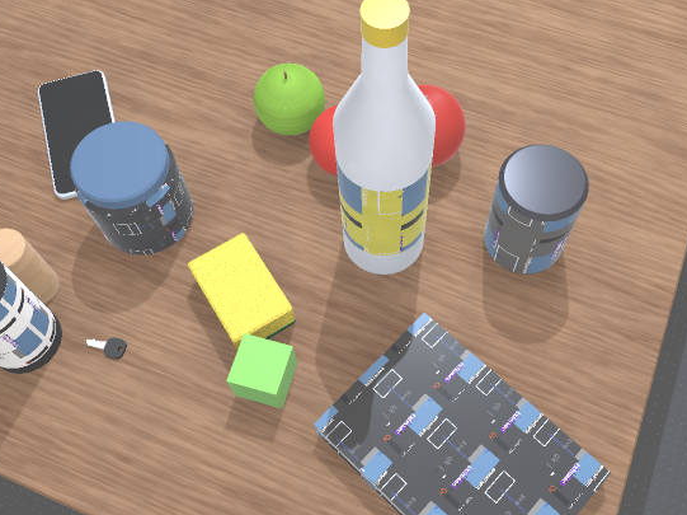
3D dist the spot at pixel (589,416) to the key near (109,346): 423 mm.
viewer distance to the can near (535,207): 625 mm.
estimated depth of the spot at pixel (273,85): 748 mm.
